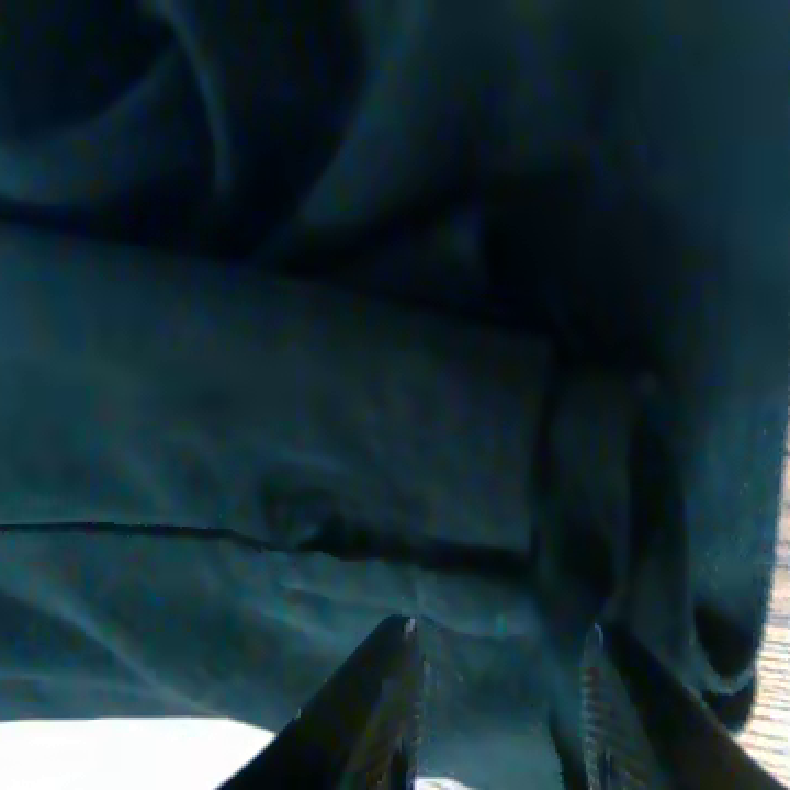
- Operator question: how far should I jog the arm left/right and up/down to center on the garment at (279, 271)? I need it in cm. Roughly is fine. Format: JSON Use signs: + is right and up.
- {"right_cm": -4, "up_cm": 4}
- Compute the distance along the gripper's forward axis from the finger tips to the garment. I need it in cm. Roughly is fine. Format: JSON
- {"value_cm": 4}
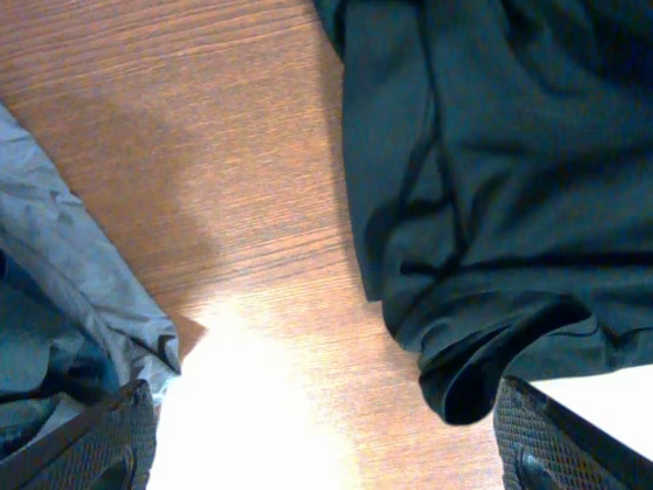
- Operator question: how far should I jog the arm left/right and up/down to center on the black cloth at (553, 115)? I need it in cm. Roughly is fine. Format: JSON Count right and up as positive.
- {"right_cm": 15, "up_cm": 2}
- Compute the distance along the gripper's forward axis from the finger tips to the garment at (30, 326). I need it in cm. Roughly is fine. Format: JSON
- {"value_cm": 13}
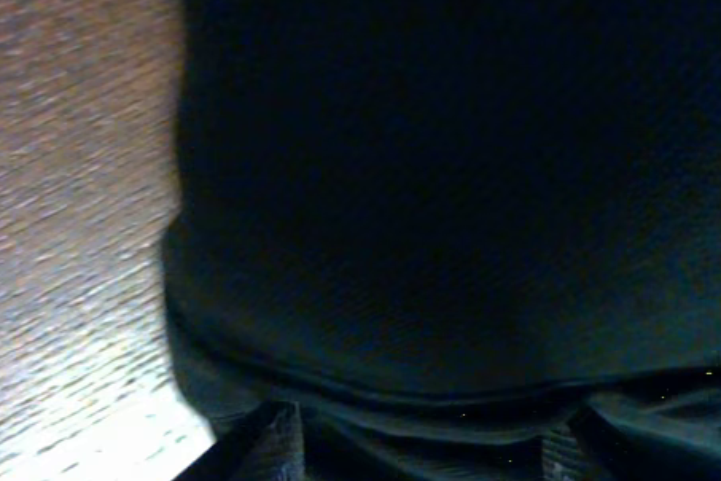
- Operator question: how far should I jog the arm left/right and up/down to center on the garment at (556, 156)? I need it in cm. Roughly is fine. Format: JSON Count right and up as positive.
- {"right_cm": 3, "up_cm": 4}
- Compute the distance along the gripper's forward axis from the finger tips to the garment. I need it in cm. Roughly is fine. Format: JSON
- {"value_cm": 4}
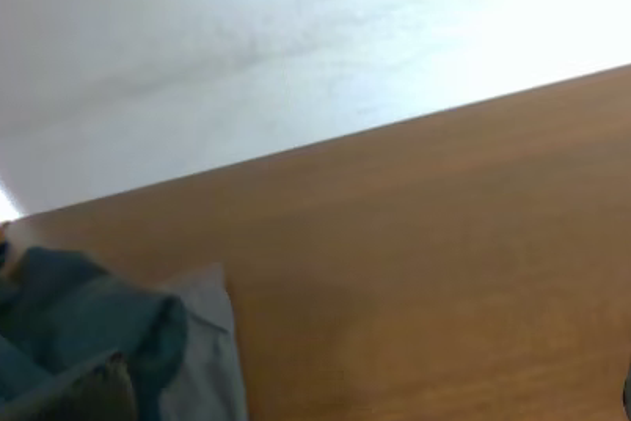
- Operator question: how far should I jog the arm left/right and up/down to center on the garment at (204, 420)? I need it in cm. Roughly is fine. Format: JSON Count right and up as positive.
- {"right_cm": -11, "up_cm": -18}
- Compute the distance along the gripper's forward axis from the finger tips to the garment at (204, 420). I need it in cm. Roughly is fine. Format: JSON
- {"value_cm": 14}
